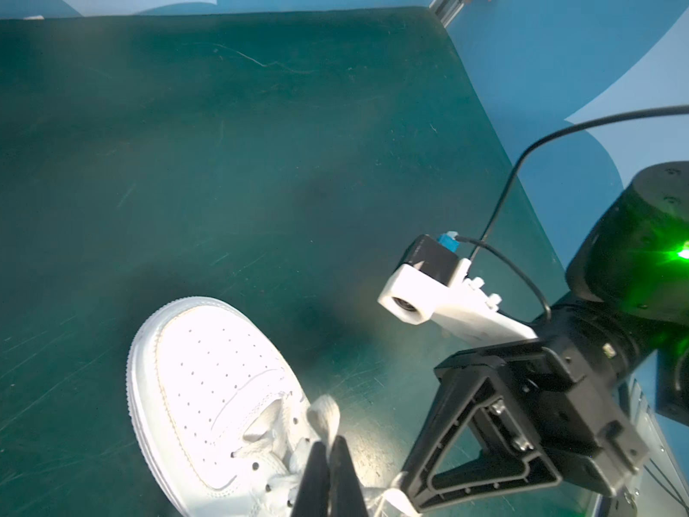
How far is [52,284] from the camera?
0.571 ft

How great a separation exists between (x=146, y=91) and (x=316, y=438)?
280 mm

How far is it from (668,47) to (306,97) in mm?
470

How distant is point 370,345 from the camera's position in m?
0.286

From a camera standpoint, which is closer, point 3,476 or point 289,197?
point 3,476

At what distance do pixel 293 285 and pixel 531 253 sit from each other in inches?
16.83

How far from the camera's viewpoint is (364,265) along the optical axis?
1.009 feet

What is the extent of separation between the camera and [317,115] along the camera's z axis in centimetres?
32.5

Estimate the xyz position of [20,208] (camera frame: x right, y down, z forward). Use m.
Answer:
(-0.208, -0.030, 0.175)

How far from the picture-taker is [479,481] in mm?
164

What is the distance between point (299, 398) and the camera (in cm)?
18.4

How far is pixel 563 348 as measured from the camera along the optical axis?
0.505 feet

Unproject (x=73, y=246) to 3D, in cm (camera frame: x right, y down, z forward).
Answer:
(-18.2, -0.8, 18.4)

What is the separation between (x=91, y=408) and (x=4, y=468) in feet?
0.145

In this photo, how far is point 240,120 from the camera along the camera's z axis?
0.898ft

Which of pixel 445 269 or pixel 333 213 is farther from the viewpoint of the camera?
pixel 333 213

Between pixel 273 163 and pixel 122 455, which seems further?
pixel 273 163
